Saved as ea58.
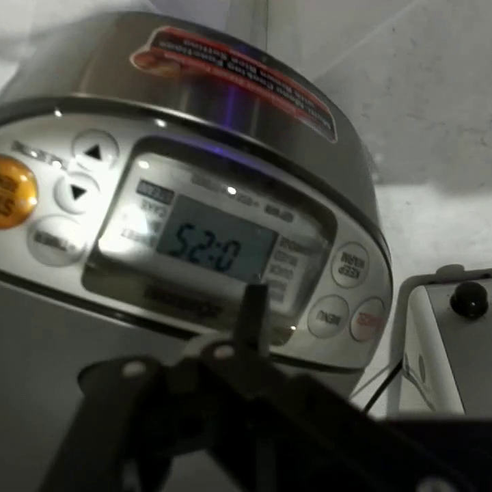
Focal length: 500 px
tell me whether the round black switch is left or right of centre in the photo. Right
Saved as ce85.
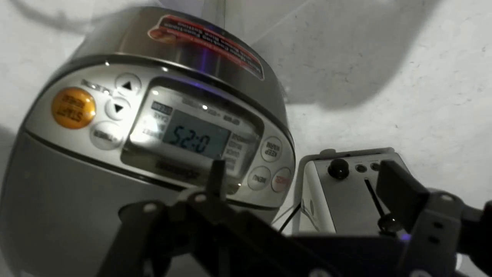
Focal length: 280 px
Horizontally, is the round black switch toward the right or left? Right
